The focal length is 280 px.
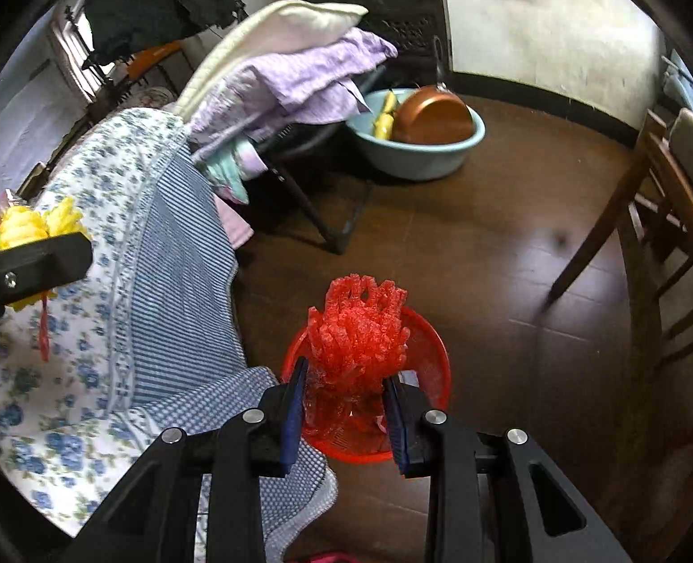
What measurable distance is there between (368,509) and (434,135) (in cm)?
81.6

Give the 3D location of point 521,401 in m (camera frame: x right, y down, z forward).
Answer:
(0.321, 0.213, 0.394)

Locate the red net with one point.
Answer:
[360,345]

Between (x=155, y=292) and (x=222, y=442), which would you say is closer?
(x=222, y=442)

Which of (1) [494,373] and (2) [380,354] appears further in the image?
(1) [494,373]

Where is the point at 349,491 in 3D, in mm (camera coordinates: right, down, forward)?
(6, 367, 380)

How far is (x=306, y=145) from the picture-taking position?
1.388ft

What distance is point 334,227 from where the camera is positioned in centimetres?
68.8

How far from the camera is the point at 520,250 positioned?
543 millimetres

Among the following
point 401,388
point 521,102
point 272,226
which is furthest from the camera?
point 521,102

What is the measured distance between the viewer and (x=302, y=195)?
50.3 cm

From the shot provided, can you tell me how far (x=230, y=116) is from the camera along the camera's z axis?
0.338m

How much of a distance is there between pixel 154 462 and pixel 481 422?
1.627 feet

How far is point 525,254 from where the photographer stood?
21.13 inches

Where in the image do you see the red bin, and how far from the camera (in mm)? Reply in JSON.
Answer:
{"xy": [427, 349], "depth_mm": 338}

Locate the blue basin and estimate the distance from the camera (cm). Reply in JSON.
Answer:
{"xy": [416, 159], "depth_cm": 60.9}

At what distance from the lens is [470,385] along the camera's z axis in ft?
1.429

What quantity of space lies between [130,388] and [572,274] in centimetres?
67.2

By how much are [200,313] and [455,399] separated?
17.32 inches

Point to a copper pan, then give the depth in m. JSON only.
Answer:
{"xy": [434, 117], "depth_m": 0.560}

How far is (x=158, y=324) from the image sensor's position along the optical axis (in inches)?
9.53
